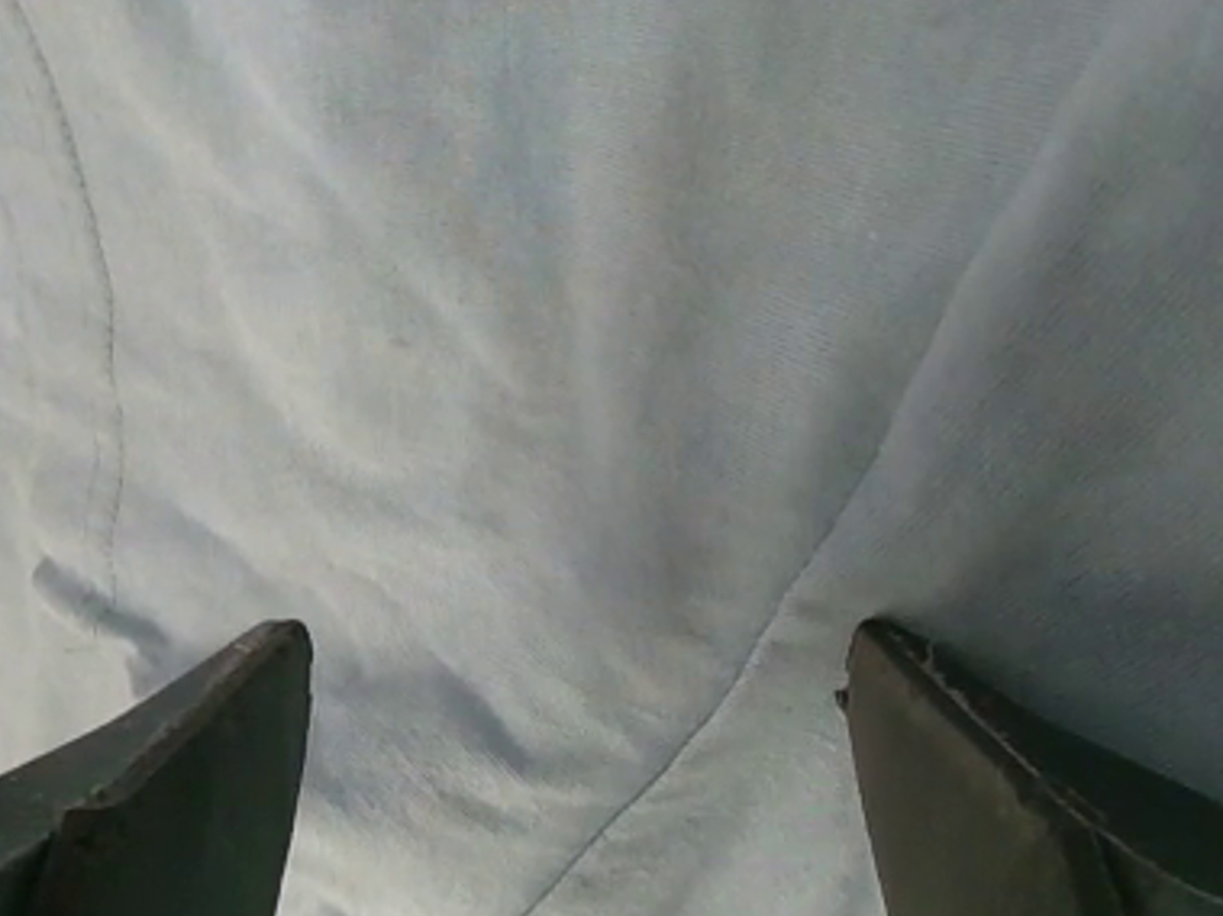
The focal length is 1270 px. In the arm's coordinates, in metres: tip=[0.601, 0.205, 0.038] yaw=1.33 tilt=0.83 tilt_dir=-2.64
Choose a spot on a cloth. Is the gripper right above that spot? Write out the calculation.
Cloth: pixel (617, 195)
Spot straight below the gripper: (667, 598)
Offset right in the picture ≈ -0.005 m
Offset up in the picture ≈ 0.051 m
Picture right, in the arm's axes = (cos(yaw), sin(yaw)) = (cos(1.33), sin(1.33)) = (0.238, 0.971)
Picture up, in the arm's axes = (-sin(yaw), cos(yaw)) = (-0.971, 0.238)
Move = offset right * picture right + offset up * picture up = -0.005 * (0.238, 0.971) + 0.051 * (-0.971, 0.238) = (-0.051, 0.007) m
New position = tip + move = (0.601, 0.205) + (-0.051, 0.007) = (0.550, 0.212) m
Length of the move = sqrt((-0.051)^2 + 0.007^2) = 0.051 m
Lined up (within 0.02 m)? 0.051 >= 0.02, so no
